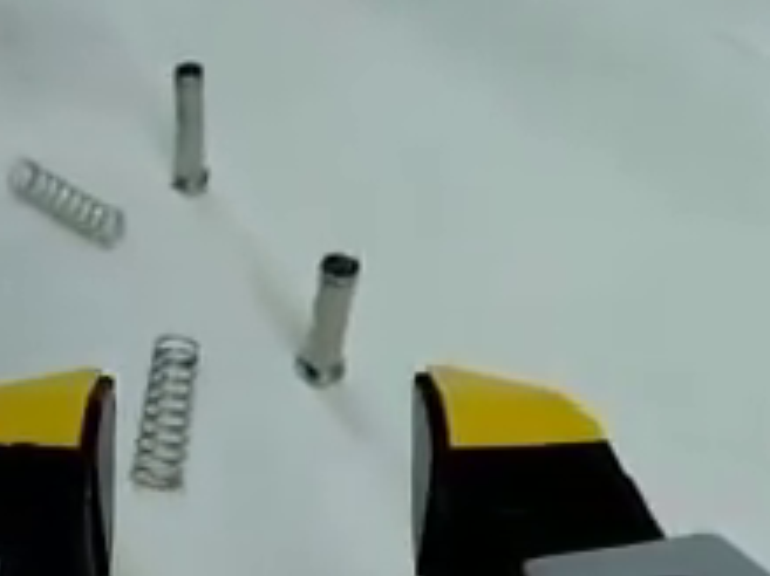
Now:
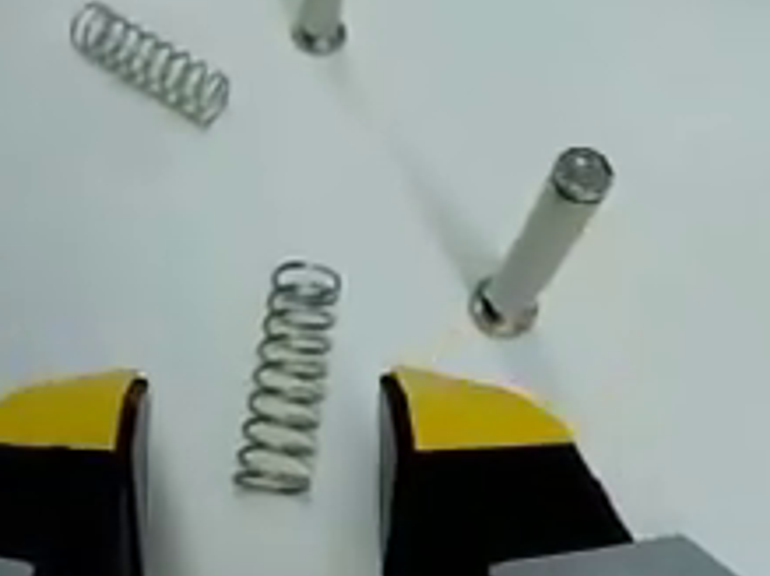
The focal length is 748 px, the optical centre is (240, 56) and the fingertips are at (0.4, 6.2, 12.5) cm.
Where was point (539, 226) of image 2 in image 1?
[323, 306]
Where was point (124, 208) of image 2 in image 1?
[52, 305]
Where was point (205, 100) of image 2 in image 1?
[107, 229]
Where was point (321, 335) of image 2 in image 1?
[187, 385]
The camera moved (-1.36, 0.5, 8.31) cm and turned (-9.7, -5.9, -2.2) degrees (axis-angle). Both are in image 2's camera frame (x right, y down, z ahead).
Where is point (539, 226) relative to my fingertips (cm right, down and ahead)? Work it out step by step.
In image 1: (323, 306)
Lens distortion: too large to triangulate
Depth by eye ~ 13.3 cm
Right of the camera ~ 5.8 cm
Down from the camera ~ 3.3 cm
Offset = (right, down, depth) - fingertips = (5.8, 3.3, 13.3) - (0.4, 6.2, 12.5) = (5.4, -2.9, 0.8) cm
Between the fingers? no
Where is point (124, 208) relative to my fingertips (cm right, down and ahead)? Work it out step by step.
In image 1: (52, 305)
Lens distortion: too large to triangulate
Depth by eye ~ 18.6 cm
Right of the camera = (x - centre x) * depth / focal length = (124 - 240) * 18.6 / 748 = -2.9 cm
Down from the camera = (y - centre y) * depth / focal length = (208 - 56) * 18.6 / 748 = 3.8 cm
Offset = (right, down, depth) - fingertips = (-2.9, 3.8, 18.6) - (0.4, 6.2, 12.5) = (-3.3, -2.4, 6.1) cm
Between the fingers? no
